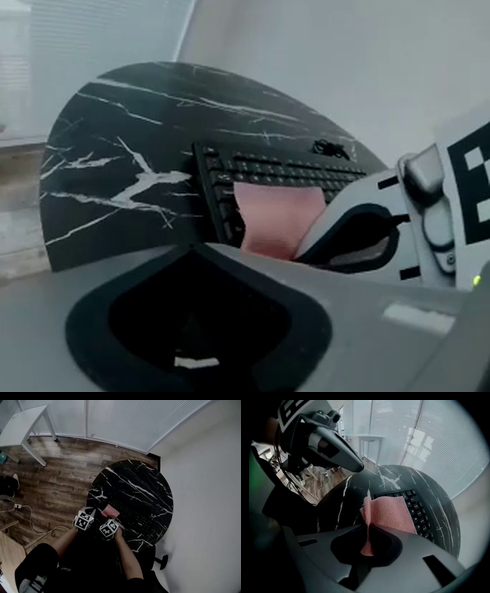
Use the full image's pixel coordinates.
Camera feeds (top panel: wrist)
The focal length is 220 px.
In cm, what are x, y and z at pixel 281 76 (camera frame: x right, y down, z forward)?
(21.0, -60.0, 102.1)

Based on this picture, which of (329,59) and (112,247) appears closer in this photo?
(112,247)

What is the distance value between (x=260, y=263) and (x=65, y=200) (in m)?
0.15

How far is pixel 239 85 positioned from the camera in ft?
1.76

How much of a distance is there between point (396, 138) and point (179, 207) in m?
0.95

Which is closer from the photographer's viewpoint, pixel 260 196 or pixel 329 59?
pixel 260 196

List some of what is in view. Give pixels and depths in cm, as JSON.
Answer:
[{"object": "cloth", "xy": [279, 214], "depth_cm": 21.3}, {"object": "keyboard", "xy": [287, 171], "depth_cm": 28.7}]

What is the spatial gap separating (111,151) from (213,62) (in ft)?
4.12

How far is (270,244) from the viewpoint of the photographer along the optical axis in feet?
0.64

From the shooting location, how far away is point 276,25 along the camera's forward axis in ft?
2.99

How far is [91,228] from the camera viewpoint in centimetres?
14.2

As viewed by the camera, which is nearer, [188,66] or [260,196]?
[260,196]

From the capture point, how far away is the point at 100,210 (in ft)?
0.50

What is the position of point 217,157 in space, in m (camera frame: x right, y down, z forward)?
(-0.030, -0.043, 0.239)

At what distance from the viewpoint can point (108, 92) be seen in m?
0.25

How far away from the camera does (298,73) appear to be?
0.96m

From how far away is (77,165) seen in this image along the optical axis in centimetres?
16.3

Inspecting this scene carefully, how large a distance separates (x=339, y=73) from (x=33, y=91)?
144.0 centimetres
